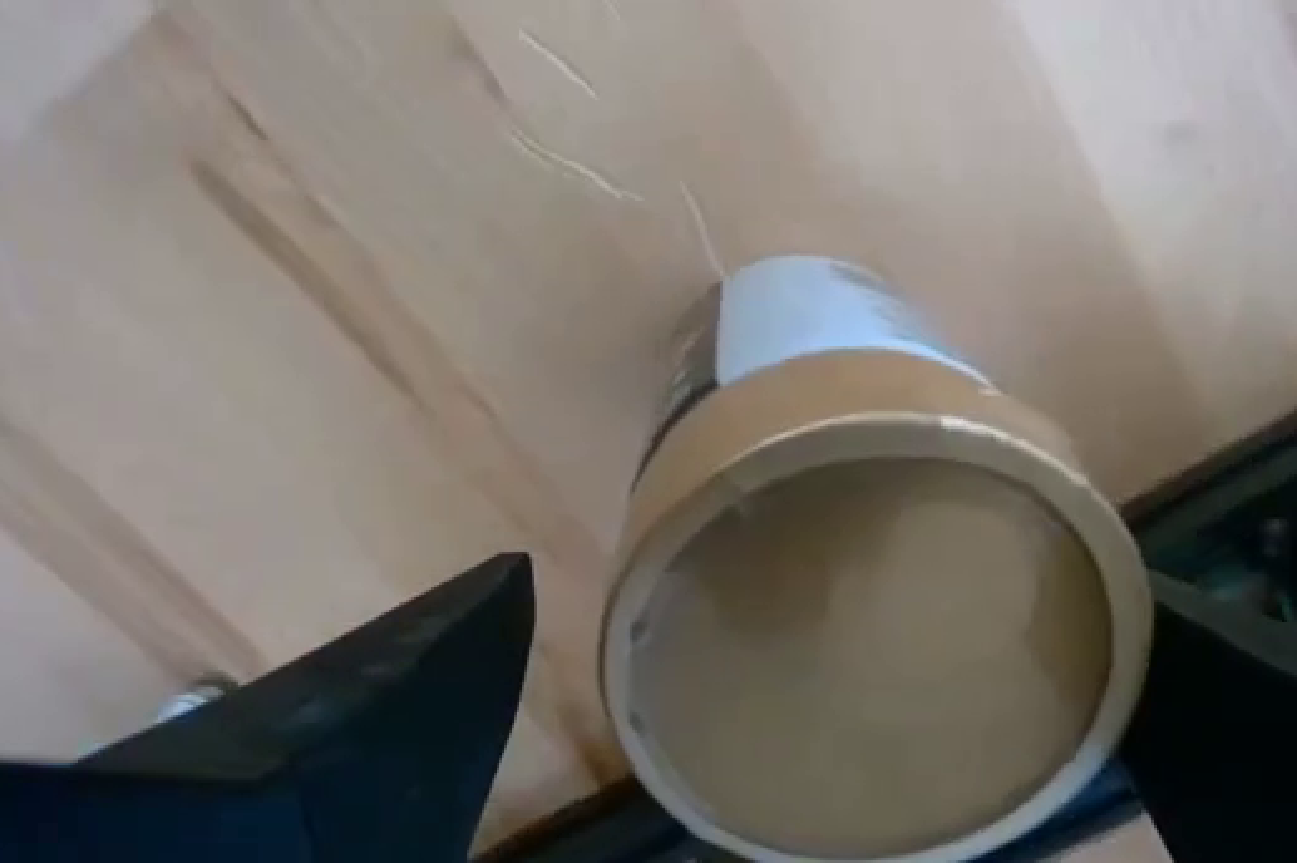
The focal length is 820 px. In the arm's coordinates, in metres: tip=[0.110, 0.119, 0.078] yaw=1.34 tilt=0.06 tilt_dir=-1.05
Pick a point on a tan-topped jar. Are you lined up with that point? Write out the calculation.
Tan-topped jar: pixel (866, 638)
Spot straight below the gripper: (816, 592)
Error right in the image ~ 0.004 m
Error up in the image ~ 0.007 m (as if seen from straight overhead; perspective puts the point's pixel below the landing spot)
Image right, in the arm's axes = (cos(yaw), sin(yaw)) = (cos(1.34), sin(1.34)) = (0.229, 0.973)
Image up, in the arm's axes = (-sin(yaw), cos(yaw)) = (-0.973, 0.229)
Move = error right * image right + error up * image up = 0.004 * (0.229, 0.973) + 0.007 * (-0.973, 0.229) = (-0.006, 0.005) m
New position = tip + move = (0.110, 0.119) + (-0.006, 0.005) = (0.104, 0.124) m
Length of the move = sqrt((-0.006)**2 + 0.005**2) = 0.008 m
Lined up (within 0.02 m)? 0.008 < 0.02, so yes
